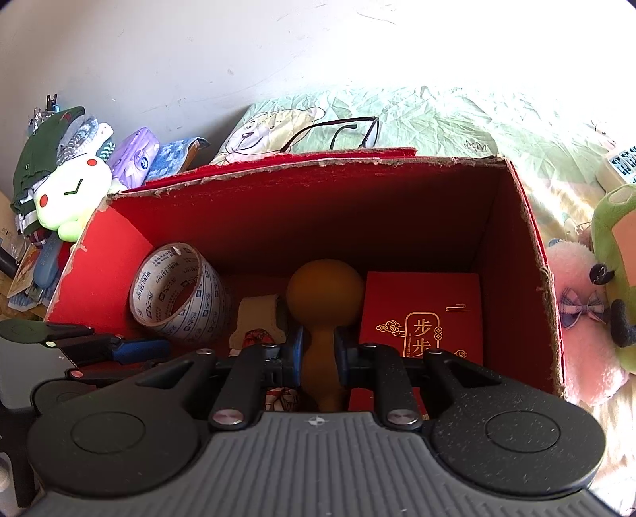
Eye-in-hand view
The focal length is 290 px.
Next, the distance between the green bear-print sheet near column 437, row 123 and the surface at column 430, row 377. Use centimeters. Number only.
36.9
The green bear-print sheet near column 437, row 123: less than 50 cm from camera?
Yes
How far is the surface at column 286, row 254 to the surface at column 66, row 287 (centimeters)? Number only.
17.6
